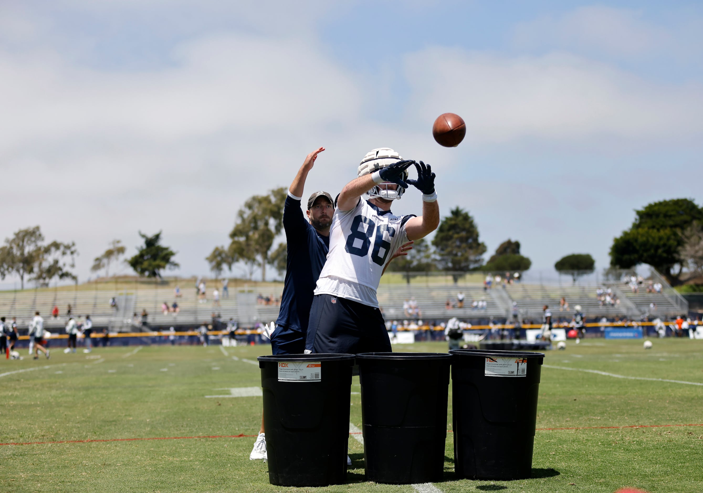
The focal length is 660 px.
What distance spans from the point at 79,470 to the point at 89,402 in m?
5.41

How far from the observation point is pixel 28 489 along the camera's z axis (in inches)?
169

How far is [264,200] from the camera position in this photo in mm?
73938

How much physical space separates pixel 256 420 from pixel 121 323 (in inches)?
1604

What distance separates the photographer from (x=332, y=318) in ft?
14.8

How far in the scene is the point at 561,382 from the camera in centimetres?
1213

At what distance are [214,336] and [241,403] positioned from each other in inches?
1281

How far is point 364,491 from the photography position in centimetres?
397

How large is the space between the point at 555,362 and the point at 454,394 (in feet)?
49.2

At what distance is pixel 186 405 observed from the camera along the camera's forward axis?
943 cm

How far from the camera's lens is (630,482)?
4.25 meters

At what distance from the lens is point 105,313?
4909 cm

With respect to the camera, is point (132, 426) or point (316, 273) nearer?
point (316, 273)

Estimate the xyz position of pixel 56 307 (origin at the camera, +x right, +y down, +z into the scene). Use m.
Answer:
(-20.54, 4.27, 45.97)

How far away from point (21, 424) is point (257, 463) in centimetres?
398

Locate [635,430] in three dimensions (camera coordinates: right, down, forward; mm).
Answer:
(2785, 1807, 6473)

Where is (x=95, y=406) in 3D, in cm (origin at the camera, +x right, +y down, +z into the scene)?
(-370, 231, 953)

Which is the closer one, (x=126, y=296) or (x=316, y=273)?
(x=316, y=273)

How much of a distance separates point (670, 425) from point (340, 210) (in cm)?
445

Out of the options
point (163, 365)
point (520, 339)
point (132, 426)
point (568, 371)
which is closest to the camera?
point (132, 426)

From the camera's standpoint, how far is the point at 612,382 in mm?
11984

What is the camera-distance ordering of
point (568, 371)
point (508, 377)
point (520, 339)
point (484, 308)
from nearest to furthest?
point (508, 377)
point (568, 371)
point (520, 339)
point (484, 308)
